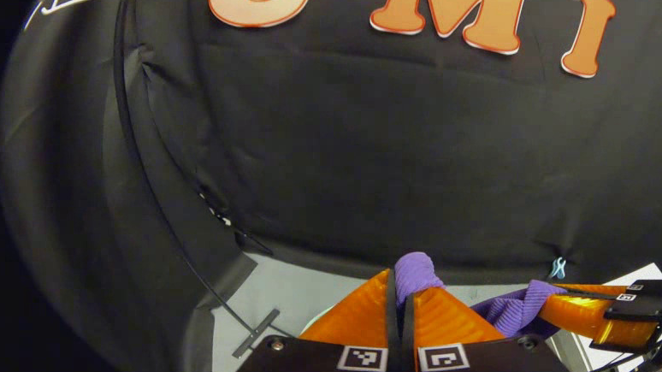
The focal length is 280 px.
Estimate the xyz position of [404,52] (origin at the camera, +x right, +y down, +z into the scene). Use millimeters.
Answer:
(137, -303, 472)

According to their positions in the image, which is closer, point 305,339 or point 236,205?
point 305,339

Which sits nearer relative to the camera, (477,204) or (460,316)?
(460,316)

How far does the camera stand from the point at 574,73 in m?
0.379

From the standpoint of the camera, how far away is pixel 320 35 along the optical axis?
492 millimetres

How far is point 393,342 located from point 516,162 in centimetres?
66.6

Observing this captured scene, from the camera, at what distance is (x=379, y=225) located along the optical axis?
82.9 centimetres

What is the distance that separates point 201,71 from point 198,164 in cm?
36.0

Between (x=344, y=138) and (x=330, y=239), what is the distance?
1.479 feet

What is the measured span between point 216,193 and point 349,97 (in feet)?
2.128

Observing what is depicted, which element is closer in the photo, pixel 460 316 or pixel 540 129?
pixel 460 316

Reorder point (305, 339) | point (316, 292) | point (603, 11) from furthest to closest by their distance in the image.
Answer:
point (316, 292)
point (603, 11)
point (305, 339)

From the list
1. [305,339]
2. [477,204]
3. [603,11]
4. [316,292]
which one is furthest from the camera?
[316,292]

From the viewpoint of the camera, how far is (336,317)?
106 mm

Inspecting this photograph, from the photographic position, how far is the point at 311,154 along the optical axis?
0.707 meters

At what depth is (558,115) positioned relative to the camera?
0.457 meters

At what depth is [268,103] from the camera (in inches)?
25.20

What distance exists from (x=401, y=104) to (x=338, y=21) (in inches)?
9.75

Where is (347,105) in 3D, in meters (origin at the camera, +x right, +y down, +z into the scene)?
(0.033, -0.203, 0.589)

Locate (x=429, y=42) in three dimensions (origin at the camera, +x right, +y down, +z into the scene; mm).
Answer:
(183, -322, 444)

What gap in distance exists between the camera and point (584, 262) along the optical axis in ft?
2.508

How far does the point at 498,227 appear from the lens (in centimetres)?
73.5

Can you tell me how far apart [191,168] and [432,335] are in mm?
939
